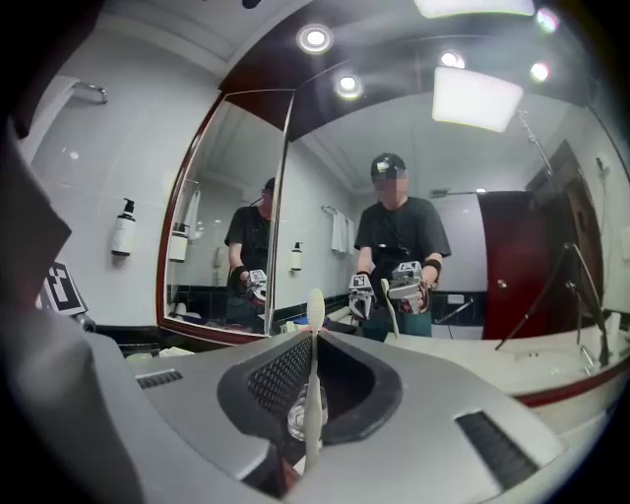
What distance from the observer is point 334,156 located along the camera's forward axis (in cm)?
124.5

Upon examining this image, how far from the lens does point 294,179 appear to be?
0.924 m

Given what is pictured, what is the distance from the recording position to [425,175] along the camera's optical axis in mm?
1315

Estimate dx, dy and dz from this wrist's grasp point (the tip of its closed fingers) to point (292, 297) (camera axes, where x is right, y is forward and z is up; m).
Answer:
(-0.138, 0.778, -0.206)

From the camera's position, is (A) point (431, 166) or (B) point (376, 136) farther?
(A) point (431, 166)

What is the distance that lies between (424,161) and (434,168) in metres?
0.169

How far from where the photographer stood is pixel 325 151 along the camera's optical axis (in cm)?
117.8

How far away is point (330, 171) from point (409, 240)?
101.5 cm

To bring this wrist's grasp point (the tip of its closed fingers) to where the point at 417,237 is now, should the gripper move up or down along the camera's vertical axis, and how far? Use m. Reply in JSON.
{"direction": "up", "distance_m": 0.152}

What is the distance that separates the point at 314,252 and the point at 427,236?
729 mm

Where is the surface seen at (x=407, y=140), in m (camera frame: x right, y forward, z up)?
(0.761, 0.947, 0.971)

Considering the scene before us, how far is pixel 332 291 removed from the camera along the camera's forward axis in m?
1.295

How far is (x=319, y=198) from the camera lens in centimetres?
115.7

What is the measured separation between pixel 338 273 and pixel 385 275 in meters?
0.611

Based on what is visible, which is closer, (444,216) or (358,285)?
(358,285)

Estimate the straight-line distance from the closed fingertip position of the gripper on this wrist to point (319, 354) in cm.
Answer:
2.4

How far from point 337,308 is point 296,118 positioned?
59.55 inches

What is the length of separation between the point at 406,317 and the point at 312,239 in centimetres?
77.2

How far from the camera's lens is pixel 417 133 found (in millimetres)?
851

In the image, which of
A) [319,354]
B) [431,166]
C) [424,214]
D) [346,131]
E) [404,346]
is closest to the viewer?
[319,354]

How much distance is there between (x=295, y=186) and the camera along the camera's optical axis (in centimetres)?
93.1

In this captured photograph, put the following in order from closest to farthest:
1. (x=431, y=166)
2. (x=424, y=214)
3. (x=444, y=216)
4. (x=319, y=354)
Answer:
(x=319, y=354) < (x=424, y=214) < (x=431, y=166) < (x=444, y=216)

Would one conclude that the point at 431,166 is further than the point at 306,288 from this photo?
Yes

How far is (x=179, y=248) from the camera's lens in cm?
47.9

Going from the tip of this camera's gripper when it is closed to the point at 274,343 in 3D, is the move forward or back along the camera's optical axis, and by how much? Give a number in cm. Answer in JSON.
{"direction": "back", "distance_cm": 2.1}

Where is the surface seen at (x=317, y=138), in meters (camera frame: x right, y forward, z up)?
(0.008, 1.031, 0.962)

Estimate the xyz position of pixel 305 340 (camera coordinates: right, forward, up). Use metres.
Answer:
(-0.008, 0.097, -0.060)
